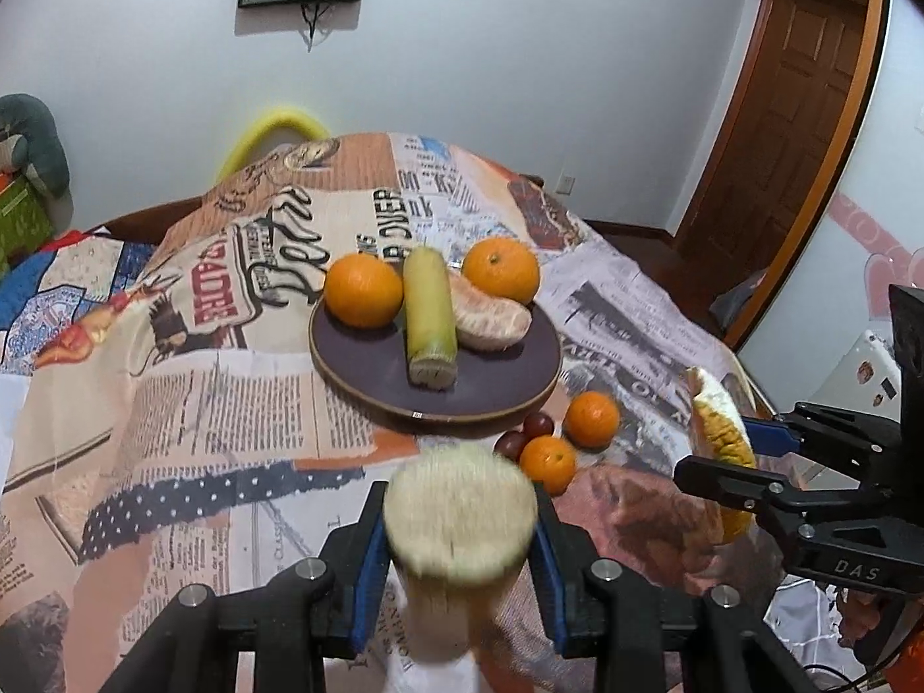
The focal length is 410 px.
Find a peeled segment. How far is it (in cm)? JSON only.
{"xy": [491, 323], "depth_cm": 29.9}
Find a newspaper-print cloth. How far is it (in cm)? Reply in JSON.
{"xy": [183, 444], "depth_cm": 20.0}
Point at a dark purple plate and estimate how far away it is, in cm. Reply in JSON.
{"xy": [505, 383], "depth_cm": 29.3}
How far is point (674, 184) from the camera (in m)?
1.91
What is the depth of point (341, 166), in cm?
52.3
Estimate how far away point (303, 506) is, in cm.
19.9
